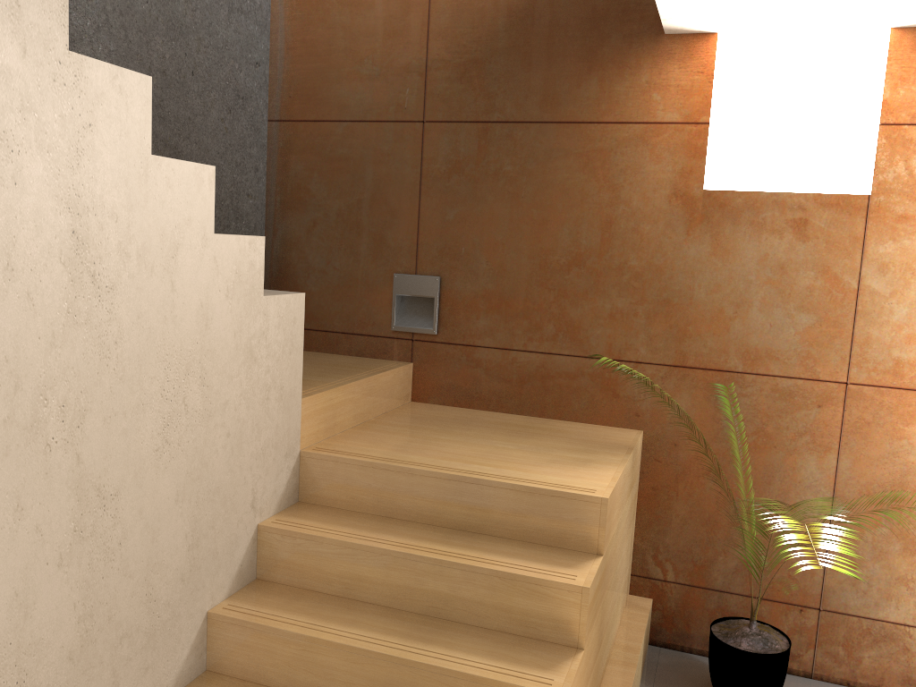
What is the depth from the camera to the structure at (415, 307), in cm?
362.4
